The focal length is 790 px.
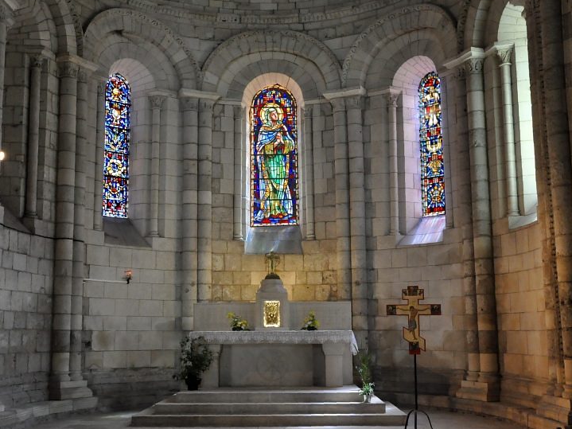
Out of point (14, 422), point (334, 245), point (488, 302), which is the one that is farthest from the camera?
point (334, 245)

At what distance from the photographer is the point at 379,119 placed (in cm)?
1952

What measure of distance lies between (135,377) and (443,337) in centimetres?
707

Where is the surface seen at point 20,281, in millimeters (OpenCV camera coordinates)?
(-5318, 1338, 15684)

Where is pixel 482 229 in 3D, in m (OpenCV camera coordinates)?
(4.15, 0.32, 16.77)

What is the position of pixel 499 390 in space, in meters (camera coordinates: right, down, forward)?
(4.34, 3.58, 16.18)

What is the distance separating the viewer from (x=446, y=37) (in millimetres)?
18103

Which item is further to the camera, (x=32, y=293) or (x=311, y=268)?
(x=311, y=268)

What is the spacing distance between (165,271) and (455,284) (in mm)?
6804

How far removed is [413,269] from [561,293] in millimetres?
5733

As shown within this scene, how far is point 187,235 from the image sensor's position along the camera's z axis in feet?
62.9

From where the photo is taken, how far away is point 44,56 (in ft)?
55.4

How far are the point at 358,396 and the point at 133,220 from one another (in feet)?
24.2

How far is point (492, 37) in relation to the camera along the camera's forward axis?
55.4 ft

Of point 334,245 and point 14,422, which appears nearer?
point 14,422

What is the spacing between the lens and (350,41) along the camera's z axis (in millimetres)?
19820

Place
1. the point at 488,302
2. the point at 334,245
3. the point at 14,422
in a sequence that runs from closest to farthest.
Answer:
1. the point at 14,422
2. the point at 488,302
3. the point at 334,245

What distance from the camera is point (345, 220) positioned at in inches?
756

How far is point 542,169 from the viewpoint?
13.8 meters

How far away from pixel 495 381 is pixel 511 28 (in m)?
7.36

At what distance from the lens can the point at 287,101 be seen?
68.8 ft

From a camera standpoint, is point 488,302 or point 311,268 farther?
point 311,268

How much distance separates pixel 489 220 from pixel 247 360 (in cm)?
590
